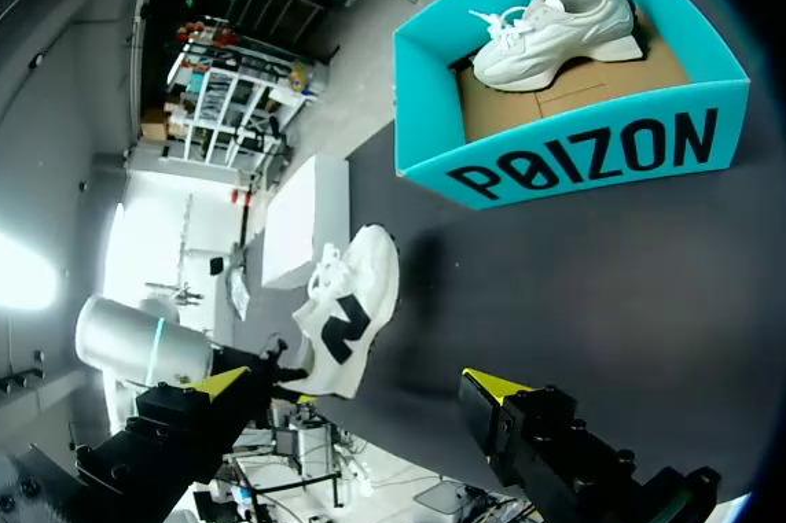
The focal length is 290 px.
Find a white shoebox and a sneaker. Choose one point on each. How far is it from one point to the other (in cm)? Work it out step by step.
White shoebox: pixel (308, 214), depth ≈ 66.2 cm
Sneaker: pixel (353, 284), depth ≈ 42.4 cm
Gap in the image plane ≈ 18.6 cm
Depth gap = 66.2 - 42.4 = 23.8 cm
Distance = √(gap in the image plane² + depth gap²) = √(18.6² + 23.8²) = 30.2 cm
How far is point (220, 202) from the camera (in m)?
4.57
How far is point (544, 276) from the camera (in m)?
0.31
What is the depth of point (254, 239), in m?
1.48
